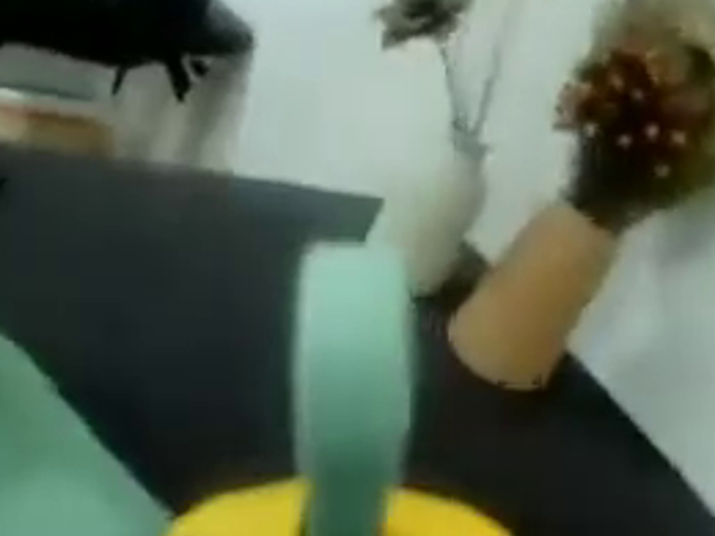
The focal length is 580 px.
Can you measure the broom handle at [350, 375] to point [94, 105]? Round it.
Answer: 233 cm.
Measure the straight-line distance from point [237, 311] to the black tabletop at [185, 333]. Round it.
Answer: 5 cm.
farther from camera: the black tabletop at [185, 333] or point [273, 45]?
Answer: Point [273, 45].
what is distance of point [686, 416] to the camera
Round it.
Answer: 42 cm.
Judging from the image, how far is point [163, 257] from point [89, 515]? Round it.
Answer: 22 cm.
Which of these is closer to the viewer: the broom handle at [350, 375] or point [94, 105]?
Answer: The broom handle at [350, 375].
If you stretched a string from point [686, 416] straight to point [273, 45], how long would it be? Round it.
Answer: 95 cm.
farther from camera: point [163, 257] or point [130, 328]?
Answer: Point [163, 257].
